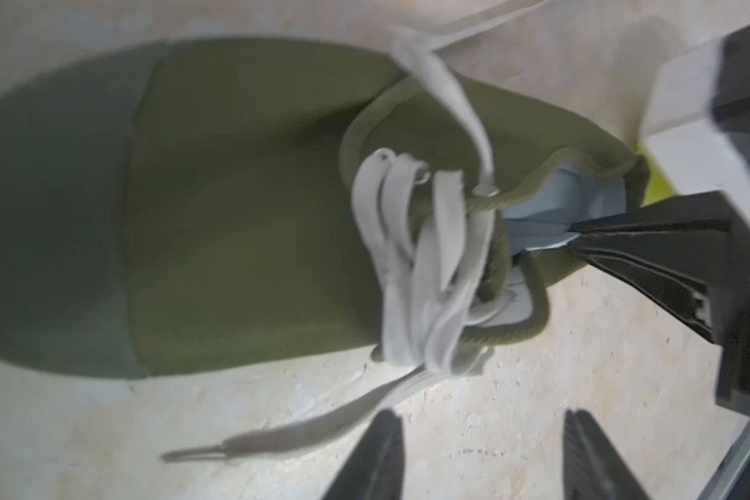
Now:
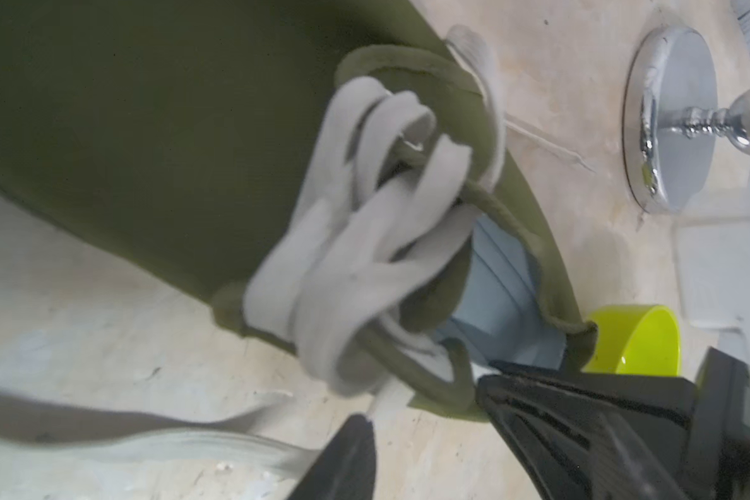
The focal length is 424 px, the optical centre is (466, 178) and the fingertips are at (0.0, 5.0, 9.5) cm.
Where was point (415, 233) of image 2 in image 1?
[455, 261]
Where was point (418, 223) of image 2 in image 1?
[452, 254]
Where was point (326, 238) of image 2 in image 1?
[404, 302]
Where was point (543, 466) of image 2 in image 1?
[640, 280]
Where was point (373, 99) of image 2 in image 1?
[377, 184]
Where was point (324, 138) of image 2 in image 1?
[364, 232]
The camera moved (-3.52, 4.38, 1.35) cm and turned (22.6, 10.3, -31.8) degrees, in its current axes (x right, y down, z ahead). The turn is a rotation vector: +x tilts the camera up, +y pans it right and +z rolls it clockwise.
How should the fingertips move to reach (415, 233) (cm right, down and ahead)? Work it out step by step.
Match in image 1: (455, 261)
Lens distortion: small
Without the rotation = (455, 261) rotated by (-22.6, -10.3, 31.8) degrees = (269, 410)
Parallax in y = 410 - 233 = 177 px
Pixels from centre = 410 - 178 = 232 px
Depth = (focal length · move down - pixels from centre · move ahead) / parallax = (424 · 4.38 - 232 · 1.35) / 177 = (1857.12 - 313.2) / 177 = 1543.92 / 177 = 8.7 cm
Right of the camera = (x - centre x) · depth / focal length = (415 - 466) · 8.7 / 424 = -1.0 cm
Down from the camera = (y - centre y) · depth / focal length = (233 - 178) · 8.7 / 424 = 1.1 cm
From the fingertips = (right, down, depth) - fingertips = (-1.0, 1.1, 8.7) - (0.0, 5.0, 9.5) = (-1.0, -3.9, -0.8) cm
Between the fingers? no
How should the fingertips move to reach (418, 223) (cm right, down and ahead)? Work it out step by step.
Match in image 1: (452, 254)
Lens distortion: small
Without the rotation = (452, 254) rotated by (-22.6, -10.3, 31.8) degrees = (271, 400)
Parallax in y = 400 - 223 = 177 px
Pixels from centre = 400 - 178 = 222 px
Depth = (focal length · move down - pixels from centre · move ahead) / parallax = (424 · 4.38 - 222 · 1.35) / 177 = (1857.12 - 299.7) / 177 = 1557.42 / 177 = 8.8 cm
Right of the camera = (x - centre x) · depth / focal length = (418 - 466) · 8.8 / 424 = -1.0 cm
Down from the camera = (y - centre y) · depth / focal length = (223 - 178) · 8.8 / 424 = 0.9 cm
From the fingertips = (right, down, depth) - fingertips = (-1.0, 0.9, 8.8) - (0.0, 5.0, 9.5) = (-1.0, -4.1, -0.7) cm
Between the fingers? no
